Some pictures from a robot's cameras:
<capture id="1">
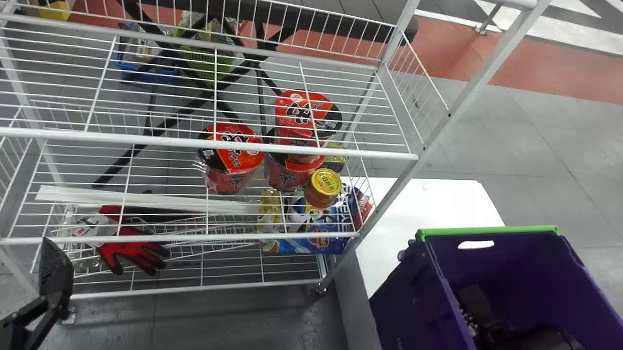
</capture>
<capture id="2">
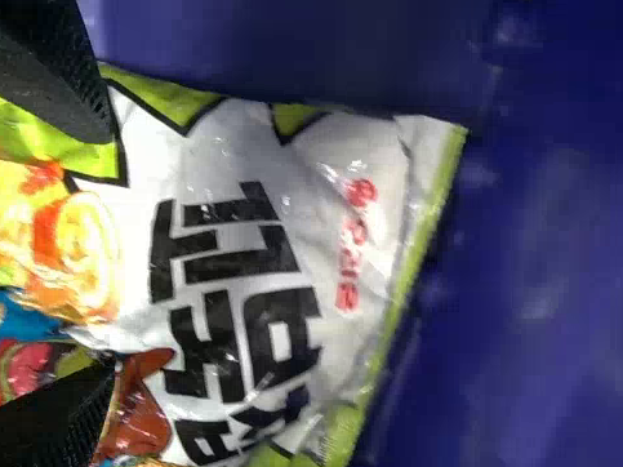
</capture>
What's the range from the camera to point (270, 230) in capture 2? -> Somewhere near 159 mm.
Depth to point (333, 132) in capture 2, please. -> Somewhere near 164 mm.
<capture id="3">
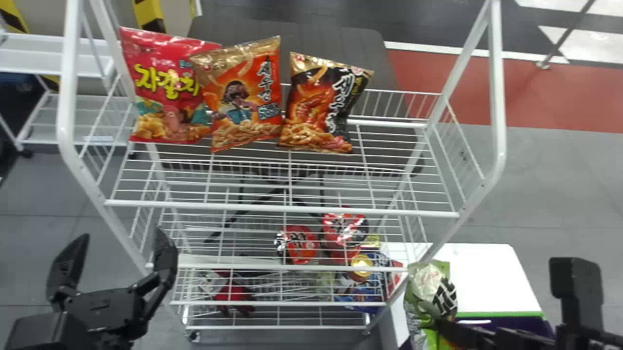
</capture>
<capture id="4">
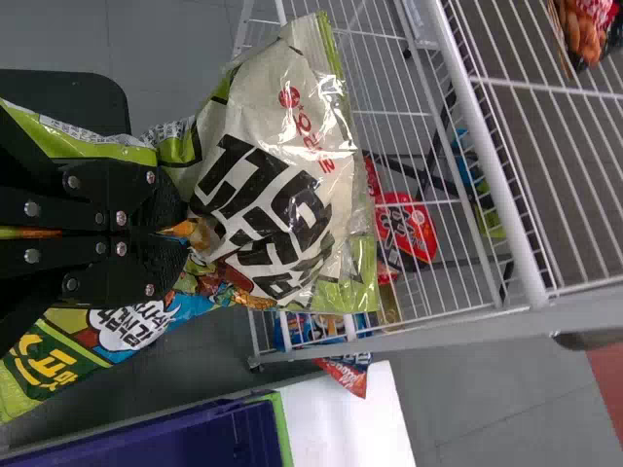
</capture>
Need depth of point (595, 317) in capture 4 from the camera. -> About 200 mm.
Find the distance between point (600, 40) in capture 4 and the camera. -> It's 333 mm away.
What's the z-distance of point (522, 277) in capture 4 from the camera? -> Estimated at 246 mm.
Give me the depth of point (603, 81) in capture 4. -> About 357 mm.
